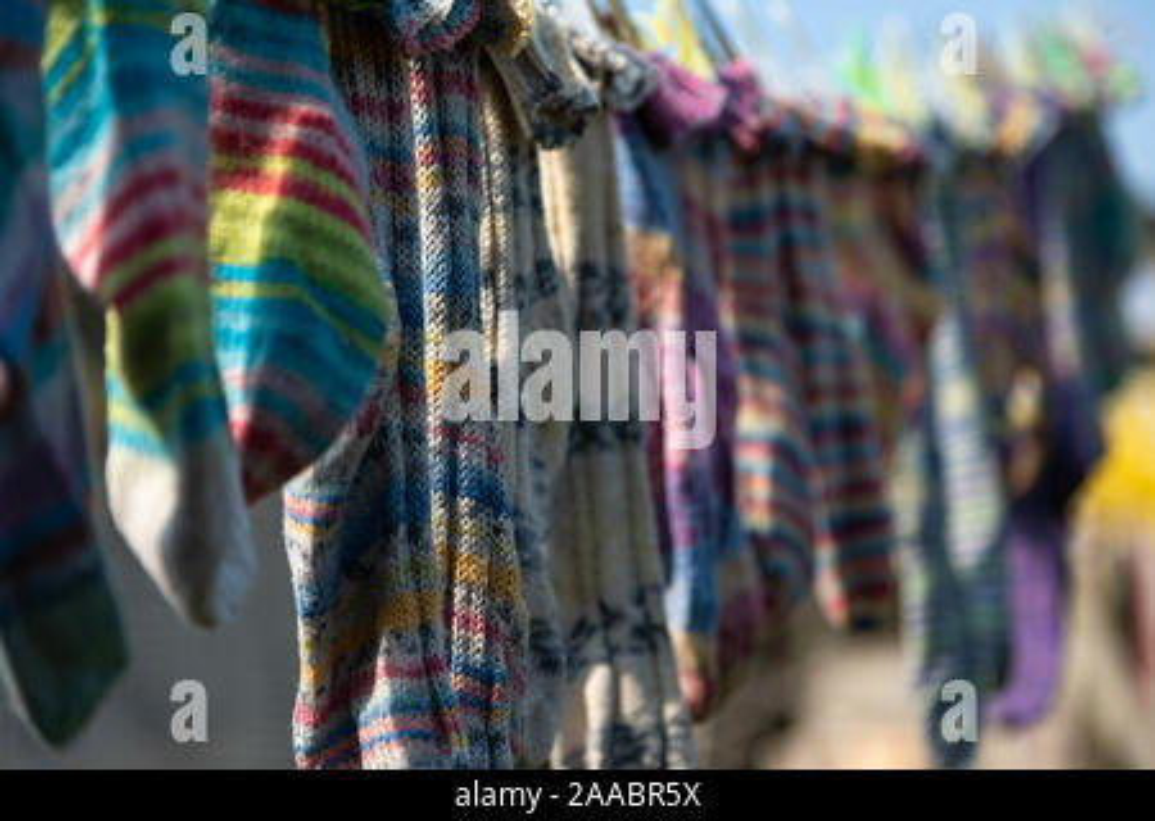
the striped knitted sock at (468, 440) depth value: 1.16 metres
